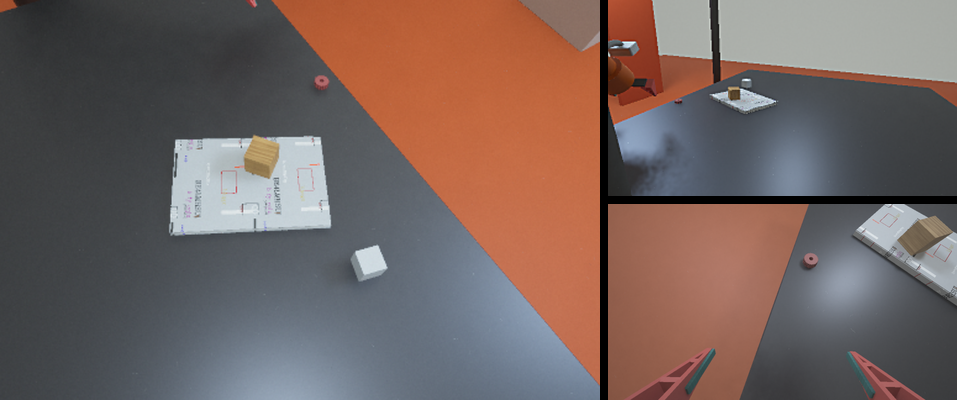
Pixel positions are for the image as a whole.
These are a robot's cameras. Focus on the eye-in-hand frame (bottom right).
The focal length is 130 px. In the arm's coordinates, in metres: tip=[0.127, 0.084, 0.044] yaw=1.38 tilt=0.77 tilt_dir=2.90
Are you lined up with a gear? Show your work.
Gear: pixel (810, 258)
Where the gripper would land if lowered straight down: (778, 353)
Error right in the image ≈ 0.047 m
Error up in the image ≈ 0.147 m
Image right, in the arm's axes = (cos(yaw), sin(yaw)) = (cos(1.38), sin(1.38)) = (0.190, 0.982)
Image up, in the arm's axes = (-sin(yaw), cos(yaw)) = (-0.982, 0.190)
Move = error right · image right + error up · image up = 0.047 · (0.190, 0.982) + 0.147 · (-0.982, 0.190) = (-0.135, 0.074) m
Goal = tip + move = (0.127, 0.084) + (-0.135, 0.074) = (-0.008, 0.158) m
Length of the move = √((-0.135)² + 0.074²) = 0.154 m
Lined up (within 0.02 m)? 0.154 ≥ 0.02, so no
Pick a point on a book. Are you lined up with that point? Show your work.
Book: pixel (919, 265)
Where the gripper would land if lowered straight down: (778, 353)
Error right in the image ≈ 0.230 m
Error up in the image ≈ 0.141 m
Image right, in the arm's axes = (cos(yaw), sin(yaw)) = (cos(1.38), sin(1.38)) = (0.190, 0.982)
Image up, in the arm's axes = (-sin(yaw), cos(yaw)) = (-0.982, 0.190)
Move = error right · image right + error up · image up = 0.230 · (0.190, 0.982) + 0.141 · (-0.982, 0.190) = (-0.095, 0.253) m
Goal = tip + move = (0.127, 0.084) + (-0.095, 0.253) = (0.032, 0.337) m
Length of the move = √((-0.095)² + 0.253²) = 0.270 m
Lined up (within 0.02 m)? 0.270 ≥ 0.02, so no
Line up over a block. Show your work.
Block: pixel (924, 235)
Where the gripper would land if lowered straight down: (778, 353)
Error right in the image ≈ 0.216 m
Error up in the image ≈ 0.173 m
Image right, in the arm's axes = (cos(yaw), sin(yaw)) = (cos(1.38), sin(1.38)) = (0.190, 0.982)
Image up, in the arm's axes = (-sin(yaw), cos(yaw)) = (-0.982, 0.190)
Move = error right · image right + error up · image up = 0.216 · (0.190, 0.982) + 0.173 · (-0.982, 0.190) = (-0.129, 0.245) m
Goal = tip + move = (0.127, 0.084) + (-0.129, 0.245) = (-0.002, 0.329) m
Length of the move = √((-0.129)² + 0.245²) = 0.277 m
Lined up before the move (within 0.02 m)? 0.277 ≥ 0.02, so no
